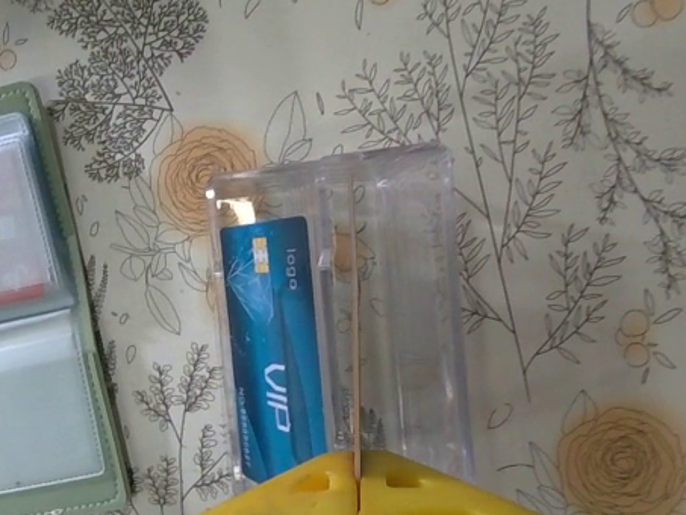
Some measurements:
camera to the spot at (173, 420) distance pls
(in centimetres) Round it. From the viewpoint of this photo, the spot at (173, 420) is 22cm away.
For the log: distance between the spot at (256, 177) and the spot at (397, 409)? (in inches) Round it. The direct distance between the spot at (256, 177) and the spot at (397, 409) works out to 4in.
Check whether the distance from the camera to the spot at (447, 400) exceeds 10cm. yes
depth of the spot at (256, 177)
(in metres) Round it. The spot at (256, 177) is at a depth of 0.20m.
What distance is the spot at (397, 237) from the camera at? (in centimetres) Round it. In this image, the depth of the spot at (397, 237) is roughly 20cm.
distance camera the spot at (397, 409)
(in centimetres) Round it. The estimated depth of the spot at (397, 409) from the camera is 21cm.
